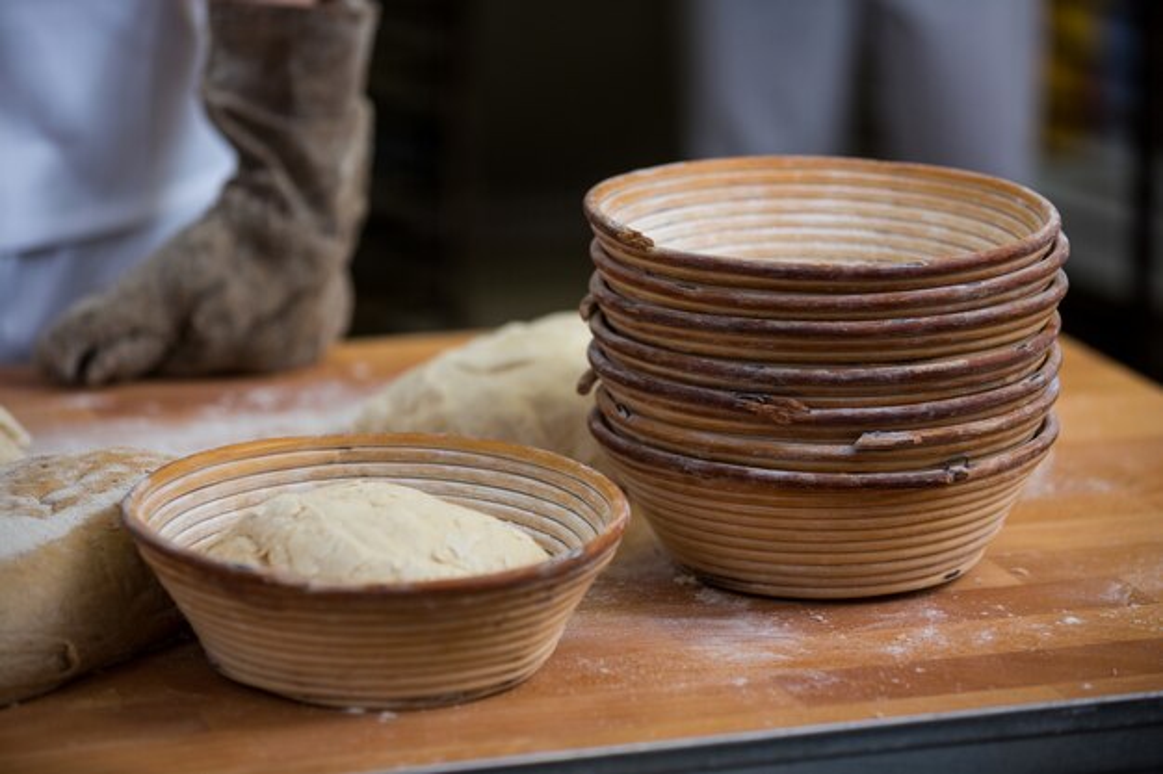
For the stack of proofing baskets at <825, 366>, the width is 219 mm.
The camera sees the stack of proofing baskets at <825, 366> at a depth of 1225 mm.
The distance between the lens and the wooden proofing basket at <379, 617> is 1126 mm.
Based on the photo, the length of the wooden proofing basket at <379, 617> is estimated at 199 mm.
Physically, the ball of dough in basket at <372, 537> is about 144 mm in length.
